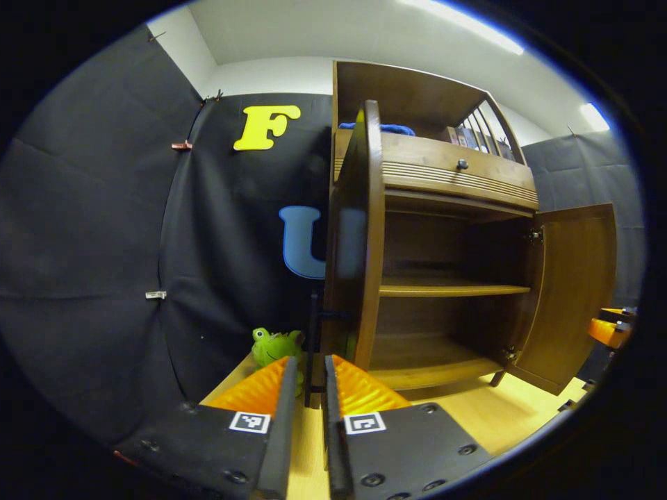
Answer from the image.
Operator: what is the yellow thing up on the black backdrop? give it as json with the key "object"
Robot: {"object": "letter f"}
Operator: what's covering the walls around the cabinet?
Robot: the walls are covered with black fabric-like sheets.
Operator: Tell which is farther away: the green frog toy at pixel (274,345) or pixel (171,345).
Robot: pixel (171,345)
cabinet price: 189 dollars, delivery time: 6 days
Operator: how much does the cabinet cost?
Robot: the cabinet costs 189 dollars.
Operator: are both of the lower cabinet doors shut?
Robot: no, the cabinet doors are open.
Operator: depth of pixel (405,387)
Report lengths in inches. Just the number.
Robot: 17.7
